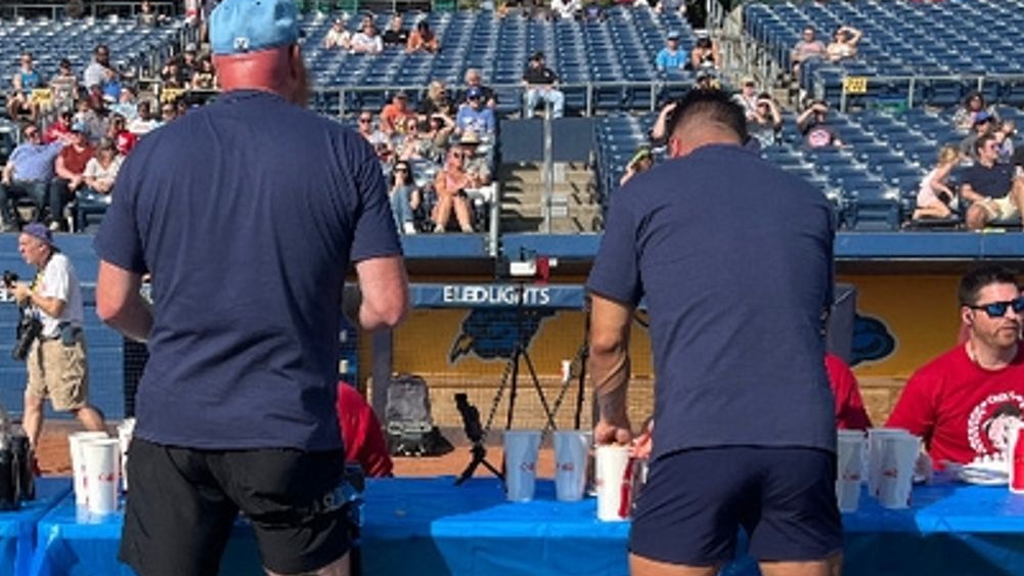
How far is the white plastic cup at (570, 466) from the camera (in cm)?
409.8
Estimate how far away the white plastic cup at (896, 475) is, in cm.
401.6
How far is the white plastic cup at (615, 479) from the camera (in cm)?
388.7
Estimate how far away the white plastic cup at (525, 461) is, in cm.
410.5
